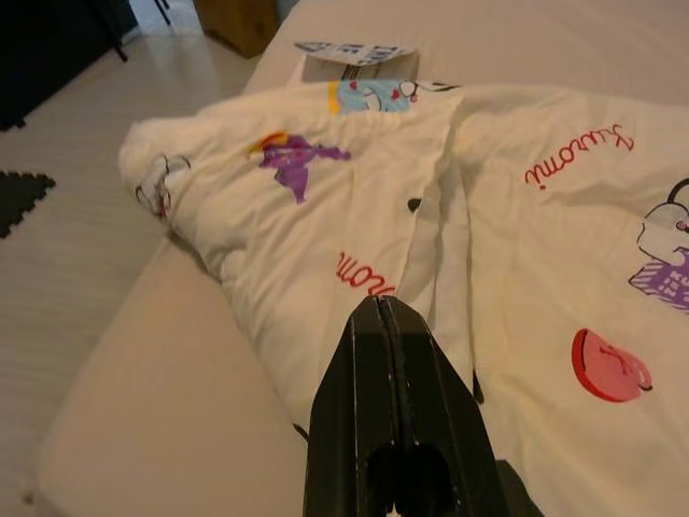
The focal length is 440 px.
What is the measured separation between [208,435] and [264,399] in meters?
0.061

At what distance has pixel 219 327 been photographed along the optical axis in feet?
1.599

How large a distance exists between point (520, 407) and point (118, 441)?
14.80 inches

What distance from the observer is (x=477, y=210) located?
0.502 m

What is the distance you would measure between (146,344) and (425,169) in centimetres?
35.9

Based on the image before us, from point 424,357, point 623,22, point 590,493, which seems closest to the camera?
point 424,357

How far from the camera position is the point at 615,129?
0.524m

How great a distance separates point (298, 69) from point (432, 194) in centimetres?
44.2

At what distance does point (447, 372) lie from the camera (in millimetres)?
81

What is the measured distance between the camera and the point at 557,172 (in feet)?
1.672

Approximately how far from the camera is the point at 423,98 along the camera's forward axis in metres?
0.596

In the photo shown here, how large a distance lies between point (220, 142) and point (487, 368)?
36.5 cm

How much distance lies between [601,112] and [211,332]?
1.785 feet

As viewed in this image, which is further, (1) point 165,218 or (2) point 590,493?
(1) point 165,218

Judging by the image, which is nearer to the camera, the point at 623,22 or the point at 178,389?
the point at 178,389

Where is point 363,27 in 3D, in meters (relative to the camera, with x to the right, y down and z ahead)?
(0.036, -0.435, 0.827)

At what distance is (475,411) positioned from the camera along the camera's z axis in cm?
7.4

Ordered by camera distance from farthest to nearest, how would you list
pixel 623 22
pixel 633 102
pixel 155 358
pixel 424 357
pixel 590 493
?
pixel 623 22 → pixel 633 102 → pixel 155 358 → pixel 590 493 → pixel 424 357

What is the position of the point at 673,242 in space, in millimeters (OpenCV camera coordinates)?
(342, -13, 450)

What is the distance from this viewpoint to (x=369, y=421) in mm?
70

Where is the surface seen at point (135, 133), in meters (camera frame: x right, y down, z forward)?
(-0.290, -0.169, 0.600)

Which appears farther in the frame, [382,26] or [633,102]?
[382,26]

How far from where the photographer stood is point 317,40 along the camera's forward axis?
2.691 feet
